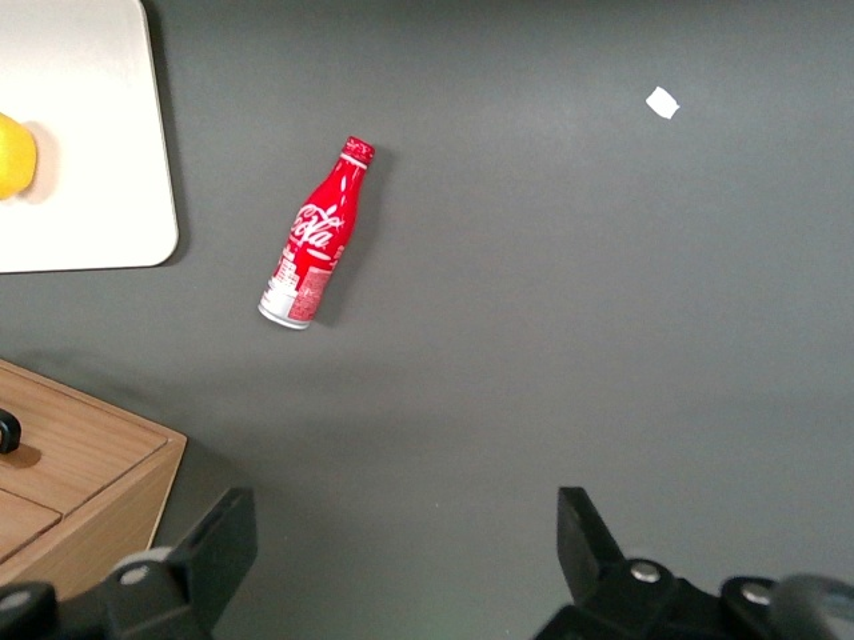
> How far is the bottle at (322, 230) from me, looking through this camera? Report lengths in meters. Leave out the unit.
0.463
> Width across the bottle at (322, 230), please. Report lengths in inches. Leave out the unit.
2.0
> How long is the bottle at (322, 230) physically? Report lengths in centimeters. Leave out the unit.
18.5
